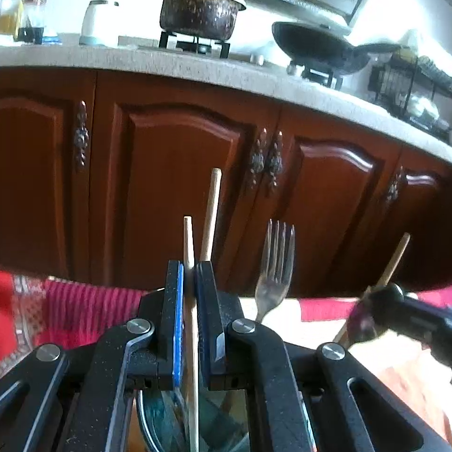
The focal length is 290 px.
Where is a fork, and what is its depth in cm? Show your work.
Pixel: (278, 251)
Edge pixels: (260, 270), (292, 275)
Size in pixels = sqrt((292 - 260)^2 + (275 - 270)^2) = 32 px
Actual size: about 2.2 cm
Depth = focal length * actual size / size in pixels = 290 * 2.2 / 32 = 19.9 cm
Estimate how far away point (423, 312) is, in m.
0.104
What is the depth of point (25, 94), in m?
0.547
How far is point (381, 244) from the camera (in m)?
0.792
